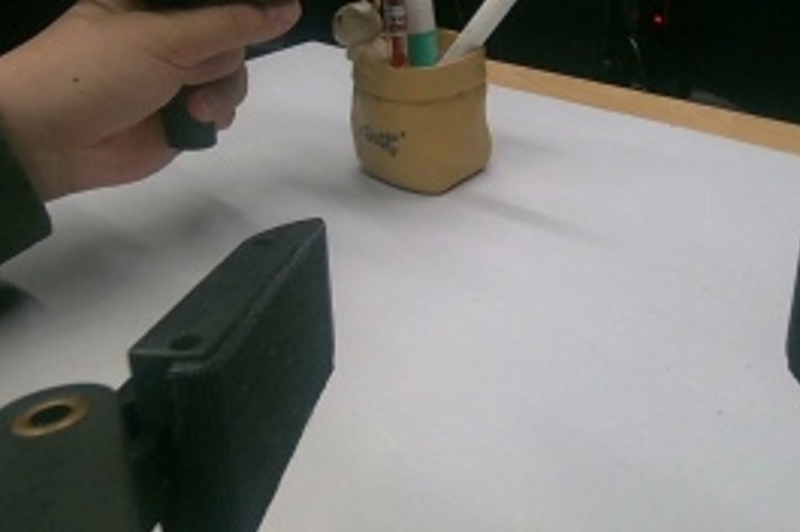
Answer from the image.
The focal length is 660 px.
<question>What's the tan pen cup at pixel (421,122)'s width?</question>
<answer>7.8 centimeters</answer>
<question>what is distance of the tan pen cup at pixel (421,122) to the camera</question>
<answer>36.0 centimeters</answer>
